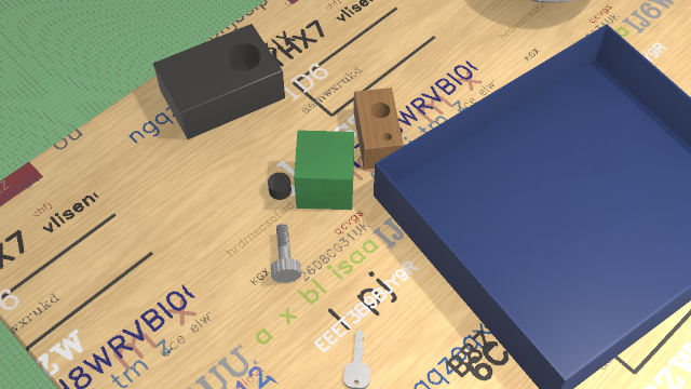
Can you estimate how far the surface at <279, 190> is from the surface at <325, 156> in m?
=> 0.05
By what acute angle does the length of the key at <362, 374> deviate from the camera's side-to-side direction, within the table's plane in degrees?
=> 85
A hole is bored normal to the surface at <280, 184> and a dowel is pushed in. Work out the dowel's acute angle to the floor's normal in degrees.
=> 1
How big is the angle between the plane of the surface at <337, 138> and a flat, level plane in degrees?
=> 0
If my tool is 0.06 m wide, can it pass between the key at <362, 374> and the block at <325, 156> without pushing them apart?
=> Yes
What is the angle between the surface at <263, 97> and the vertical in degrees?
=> 0
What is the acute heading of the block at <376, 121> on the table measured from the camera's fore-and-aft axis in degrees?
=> 8
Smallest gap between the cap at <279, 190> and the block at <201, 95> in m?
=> 0.08
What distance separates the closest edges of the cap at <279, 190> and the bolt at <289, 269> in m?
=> 0.03
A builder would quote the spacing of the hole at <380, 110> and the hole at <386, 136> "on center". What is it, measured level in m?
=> 0.03
